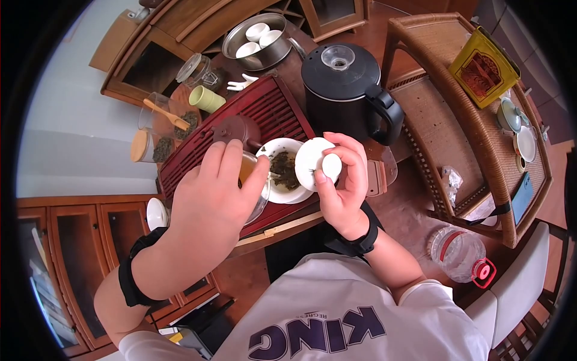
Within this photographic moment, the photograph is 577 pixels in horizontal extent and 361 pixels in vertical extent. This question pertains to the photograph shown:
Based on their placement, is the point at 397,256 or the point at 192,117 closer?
the point at 397,256

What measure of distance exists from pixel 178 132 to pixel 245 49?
292mm

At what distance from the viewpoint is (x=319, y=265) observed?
37.5 centimetres

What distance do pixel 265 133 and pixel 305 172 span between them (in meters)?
0.157

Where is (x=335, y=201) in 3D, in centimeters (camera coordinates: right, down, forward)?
(4.8, 0.9, 22.4)

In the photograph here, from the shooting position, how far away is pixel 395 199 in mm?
857

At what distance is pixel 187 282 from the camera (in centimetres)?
13.8

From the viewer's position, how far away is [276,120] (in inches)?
12.50

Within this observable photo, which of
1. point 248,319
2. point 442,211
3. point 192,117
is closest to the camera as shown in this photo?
point 248,319

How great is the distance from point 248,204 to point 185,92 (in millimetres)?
545

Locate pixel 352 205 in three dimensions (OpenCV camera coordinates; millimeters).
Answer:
(71, 14, 227)

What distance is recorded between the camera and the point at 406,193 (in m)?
0.836

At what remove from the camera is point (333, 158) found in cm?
20.4

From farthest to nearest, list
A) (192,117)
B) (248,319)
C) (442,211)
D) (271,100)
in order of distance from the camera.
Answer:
(442,211) → (192,117) → (271,100) → (248,319)

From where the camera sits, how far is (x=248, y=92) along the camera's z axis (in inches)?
13.00

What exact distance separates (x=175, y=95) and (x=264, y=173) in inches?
21.90

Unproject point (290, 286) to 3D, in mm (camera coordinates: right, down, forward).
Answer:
(-12, 181, 334)

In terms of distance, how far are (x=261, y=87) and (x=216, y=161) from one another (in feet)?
0.795

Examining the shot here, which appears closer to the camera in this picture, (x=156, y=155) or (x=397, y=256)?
(x=397, y=256)

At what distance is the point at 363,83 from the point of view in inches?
7.25

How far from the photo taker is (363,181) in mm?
210

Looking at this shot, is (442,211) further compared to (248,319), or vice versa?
(442,211)

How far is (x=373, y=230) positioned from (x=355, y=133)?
164mm
